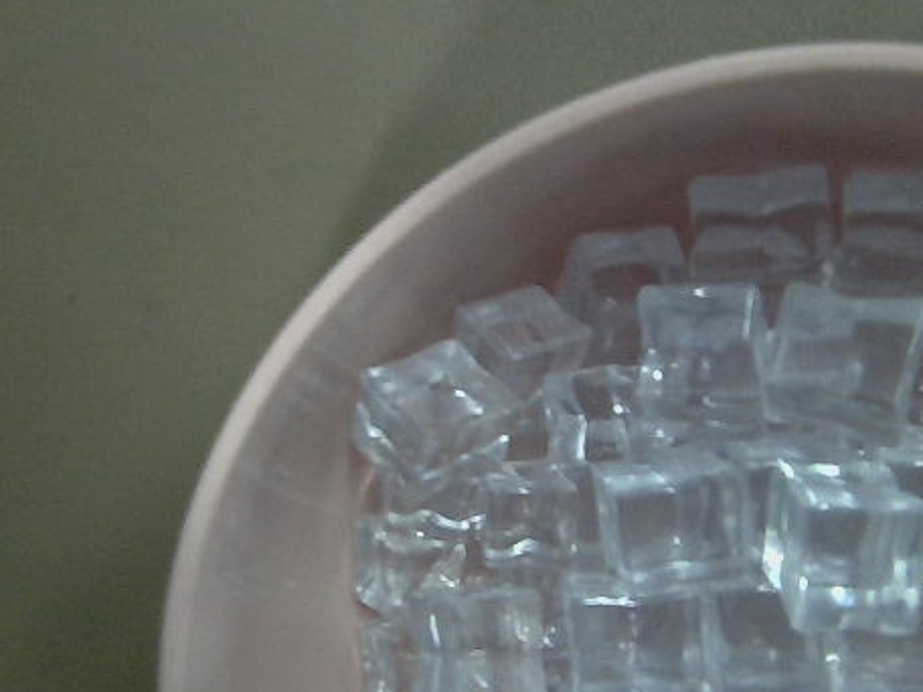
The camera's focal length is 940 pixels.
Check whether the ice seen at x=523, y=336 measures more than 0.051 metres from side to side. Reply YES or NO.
NO.
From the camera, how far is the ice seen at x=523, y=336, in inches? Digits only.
7.4
